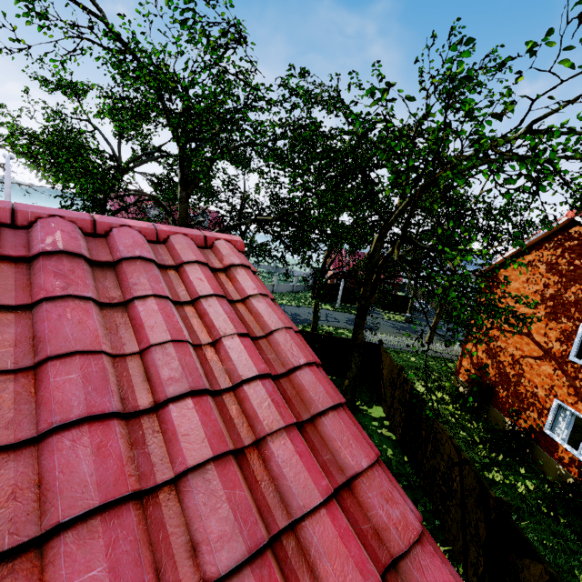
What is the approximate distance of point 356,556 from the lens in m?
1.66

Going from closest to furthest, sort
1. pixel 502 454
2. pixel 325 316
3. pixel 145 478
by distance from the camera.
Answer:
pixel 145 478 < pixel 502 454 < pixel 325 316

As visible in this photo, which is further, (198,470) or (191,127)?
(191,127)

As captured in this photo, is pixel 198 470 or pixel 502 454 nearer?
pixel 198 470

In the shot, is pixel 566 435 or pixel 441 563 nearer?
pixel 441 563

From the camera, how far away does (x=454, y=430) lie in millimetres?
12750

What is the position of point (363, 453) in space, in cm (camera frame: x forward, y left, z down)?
(221, -55, 123)

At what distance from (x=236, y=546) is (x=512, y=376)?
52.8 feet

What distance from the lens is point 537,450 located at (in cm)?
1148

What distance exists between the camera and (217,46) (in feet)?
24.7

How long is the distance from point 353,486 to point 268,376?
977mm

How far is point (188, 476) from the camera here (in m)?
1.59

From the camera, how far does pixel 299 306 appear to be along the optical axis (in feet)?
110

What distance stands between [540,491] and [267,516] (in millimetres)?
13331

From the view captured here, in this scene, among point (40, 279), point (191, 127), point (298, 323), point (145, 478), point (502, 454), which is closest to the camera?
point (145, 478)

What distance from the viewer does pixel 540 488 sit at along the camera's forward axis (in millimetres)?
10242

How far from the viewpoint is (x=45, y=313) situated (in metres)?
1.87

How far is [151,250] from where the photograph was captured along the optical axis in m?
2.95

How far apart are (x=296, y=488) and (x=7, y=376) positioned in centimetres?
176

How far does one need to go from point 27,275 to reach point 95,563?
188cm

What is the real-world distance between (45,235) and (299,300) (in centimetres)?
3438

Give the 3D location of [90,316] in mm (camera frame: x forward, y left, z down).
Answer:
(1998, 1377, 172)

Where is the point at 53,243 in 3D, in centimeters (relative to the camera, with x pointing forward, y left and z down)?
(230, 188, -38)
